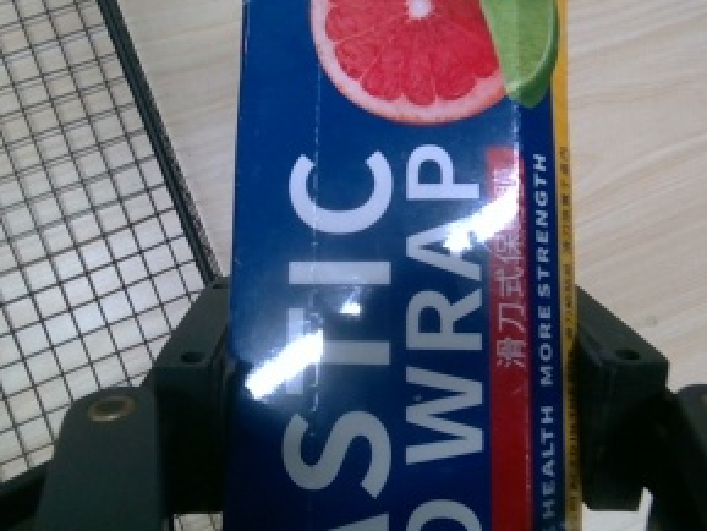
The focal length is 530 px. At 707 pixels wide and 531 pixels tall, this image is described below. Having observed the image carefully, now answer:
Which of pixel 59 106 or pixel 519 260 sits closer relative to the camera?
pixel 519 260

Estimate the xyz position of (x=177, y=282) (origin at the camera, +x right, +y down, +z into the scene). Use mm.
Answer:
(-79, 8, 235)

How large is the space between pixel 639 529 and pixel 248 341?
26.5 cm

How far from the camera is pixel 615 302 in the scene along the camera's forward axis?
10.49 inches

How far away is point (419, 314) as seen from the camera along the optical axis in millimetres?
76

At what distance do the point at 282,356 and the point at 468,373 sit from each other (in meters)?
0.026

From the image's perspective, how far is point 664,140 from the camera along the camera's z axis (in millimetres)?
278

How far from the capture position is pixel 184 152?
239 millimetres

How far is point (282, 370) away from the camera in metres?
0.075

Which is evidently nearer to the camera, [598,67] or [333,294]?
[333,294]

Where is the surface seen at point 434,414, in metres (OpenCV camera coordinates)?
(0.011, 0.021, 0.074)

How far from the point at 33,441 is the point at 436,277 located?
0.730 feet

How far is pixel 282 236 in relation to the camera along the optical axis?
0.255ft

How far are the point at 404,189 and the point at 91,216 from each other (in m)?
0.197

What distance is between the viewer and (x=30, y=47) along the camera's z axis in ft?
0.762

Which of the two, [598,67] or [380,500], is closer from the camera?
[380,500]

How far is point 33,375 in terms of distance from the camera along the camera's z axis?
8.77 inches

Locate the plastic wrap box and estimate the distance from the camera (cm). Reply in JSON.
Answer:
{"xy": [397, 275], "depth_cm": 7.6}
